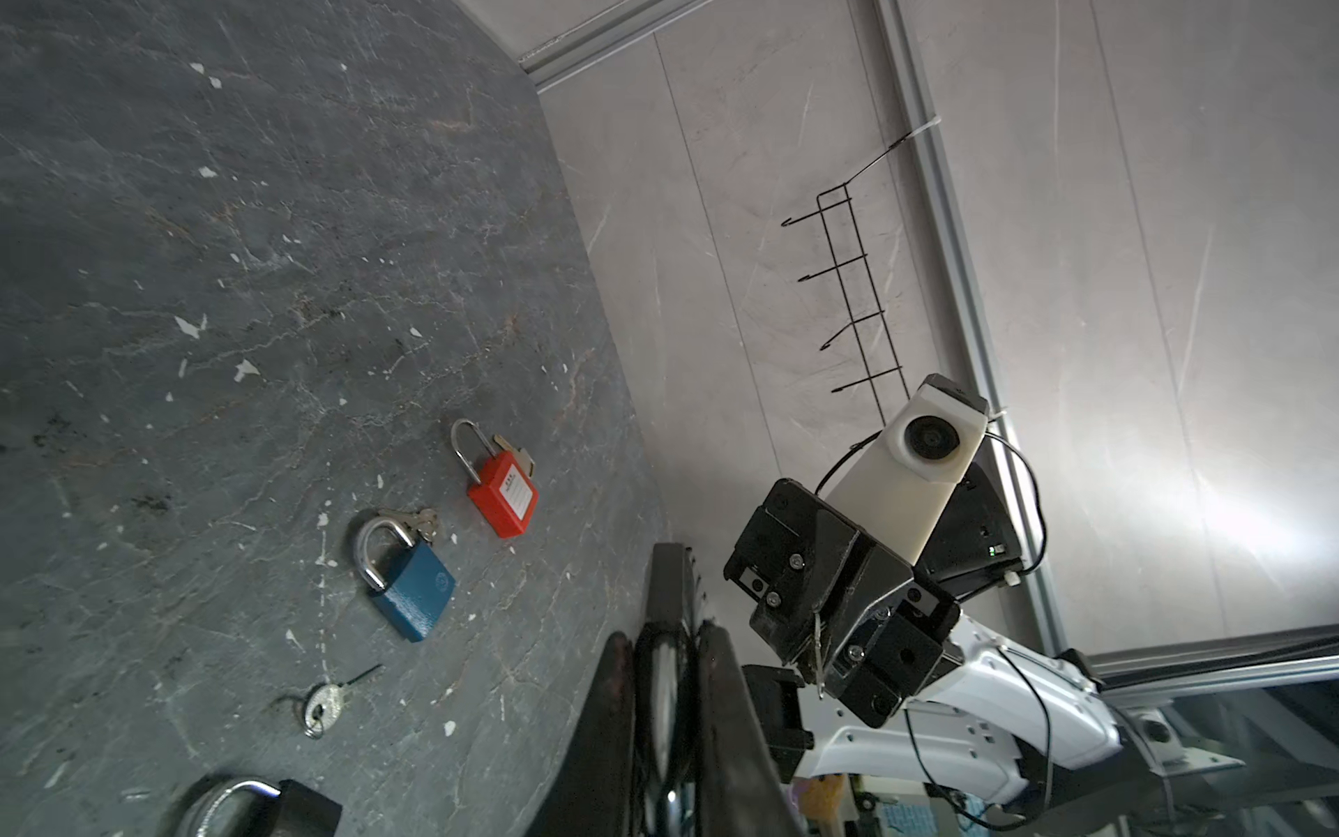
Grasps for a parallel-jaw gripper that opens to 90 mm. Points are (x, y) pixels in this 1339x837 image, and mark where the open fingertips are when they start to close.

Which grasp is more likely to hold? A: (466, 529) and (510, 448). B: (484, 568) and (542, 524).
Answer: A

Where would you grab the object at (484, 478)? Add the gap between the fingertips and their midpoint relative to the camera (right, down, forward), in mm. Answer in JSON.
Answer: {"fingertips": [[483, 435], [515, 556]], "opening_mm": 87, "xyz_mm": [-126, 69, 347]}

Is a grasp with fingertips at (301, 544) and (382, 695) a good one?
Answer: No

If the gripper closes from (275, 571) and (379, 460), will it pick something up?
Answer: No

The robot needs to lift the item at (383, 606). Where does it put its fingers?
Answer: [[354, 618], [432, 535]]

